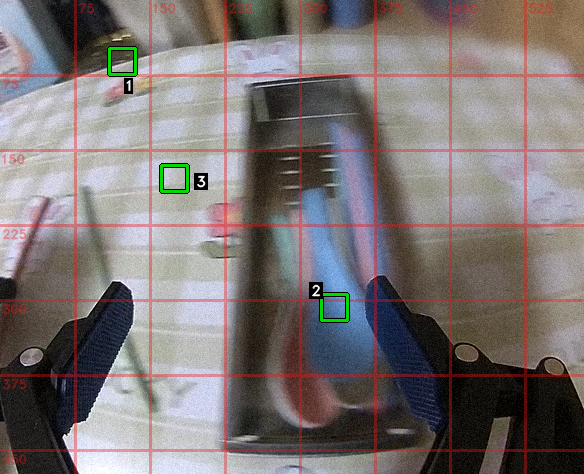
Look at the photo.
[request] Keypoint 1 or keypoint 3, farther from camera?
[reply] Keypoint 1.
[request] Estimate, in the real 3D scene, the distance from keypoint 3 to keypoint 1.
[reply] 37.4 centimeters.
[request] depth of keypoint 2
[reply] 18.6 centimeters.
